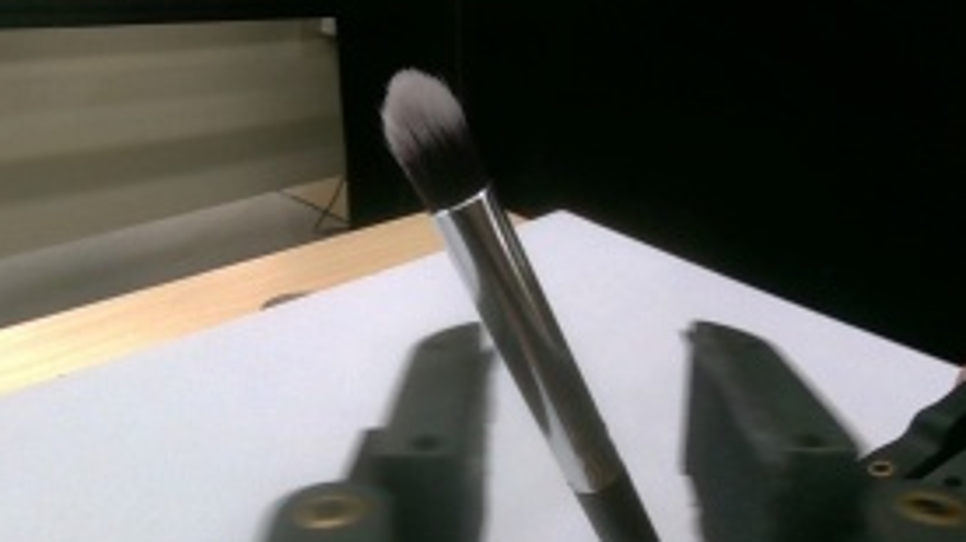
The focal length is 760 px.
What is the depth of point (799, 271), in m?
1.05
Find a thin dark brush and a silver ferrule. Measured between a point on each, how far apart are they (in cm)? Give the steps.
Thin dark brush: at (428, 138), depth ~ 7.7 cm
Silver ferrule: at (474, 225), depth ~ 8.1 cm
Offset in the image plane ~ 0.9 cm
Depth offset = 8.1 - 7.7 = 0.4 cm
Straight-line distance = sqrt(offset in the image plane**2 + depth offset**2) = sqrt(0.9**2 + 0.4**2) = 1.0 cm
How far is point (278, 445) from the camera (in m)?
0.35
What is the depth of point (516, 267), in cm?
8.4
